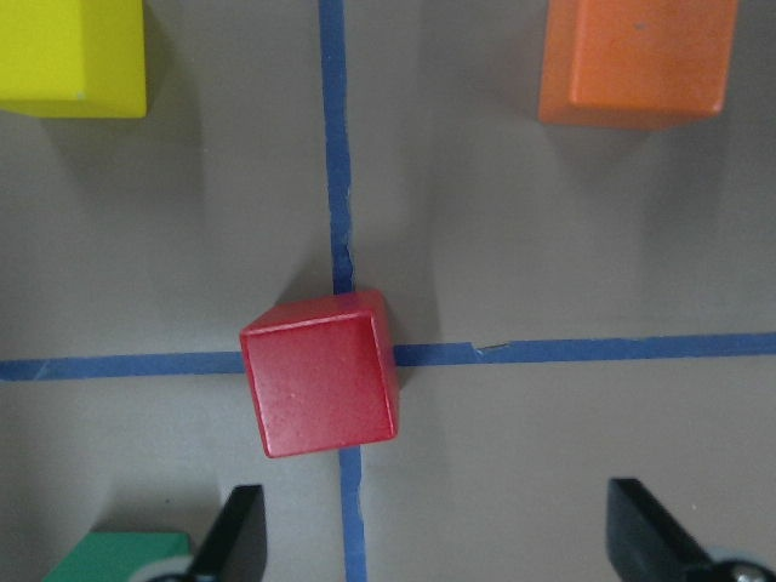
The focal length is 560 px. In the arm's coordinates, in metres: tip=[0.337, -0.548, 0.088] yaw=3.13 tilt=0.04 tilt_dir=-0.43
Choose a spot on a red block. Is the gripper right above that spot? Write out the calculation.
Red block: at (319, 354)
Where the gripper would land: (424, 401)
Offset right in the image ≈ -0.037 m
Offset up in the image ≈ 0.033 m
Image right, in the arm's axes = (cos(yaw), sin(yaw)) = (cos(3.13), sin(3.13)) = (-1.000, 0.012)
Image up, in the arm's axes = (-sin(yaw), cos(yaw)) = (-0.012, -1.000)
Move = offset right × image right + offset up × image up = -0.037 × (-1.000, 0.012) + 0.033 × (-0.012, -1.000) = (0.037, -0.033) m
New position = tip + move = (0.337, -0.548) + (0.037, -0.033) = (0.374, -0.581) m
Distance to move = √(0.037² + (-0.033)²) = 0.050 m
Lined up (within 0.02 m)? 0.050 ≥ 0.02, so no
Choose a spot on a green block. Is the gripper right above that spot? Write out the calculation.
Green block: at (103, 557)
Where the gripper would land: (424, 401)
Offset right in the image ≈ -0.141 m
Offset up in the image ≈ -0.063 m
Image right, in the arm's axes = (cos(yaw), sin(yaw)) = (cos(3.13), sin(3.13)) = (-1.000, 0.012)
Image up, in the arm's axes = (-sin(yaw), cos(yaw)) = (-0.012, -1.000)
Move = offset right × image right + offset up × image up = -0.141 × (-1.000, 0.012) + (-0.063) × (-0.012, -1.000) = (0.142, 0.061) m
New position = tip + move = (0.337, -0.548) + (0.142, 0.061) = (0.479, -0.487) m
Distance to move = √(0.142² + 0.061²) = 0.155 m
Lined up (within 0.02 m)? 0.155 ≥ 0.02, so no
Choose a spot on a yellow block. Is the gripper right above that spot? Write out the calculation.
Yellow block: at (70, 53)
Where the gripper would land: (424, 401)
Offset right in the image ≈ -0.115 m
Offset up in the image ≈ 0.136 m
Image right, in the arm's axes = (cos(yaw), sin(yaw)) = (cos(3.13), sin(3.13)) = (-1.000, 0.012)
Image up, in the arm's axes = (-sin(yaw), cos(yaw)) = (-0.012, -1.000)
Move = offset right × image right + offset up × image up = -0.115 × (-1.000, 0.012) + 0.136 × (-0.012, -1.000) = (0.113, -0.137) m
New position = tip + move = (0.337, -0.548) + (0.113, -0.137) = (0.450, -0.685) m
Distance to move = √(0.113² + (-0.137)²) = 0.178 m
Lined up (within 0.02 m)? 0.178 ≥ 0.02, so no
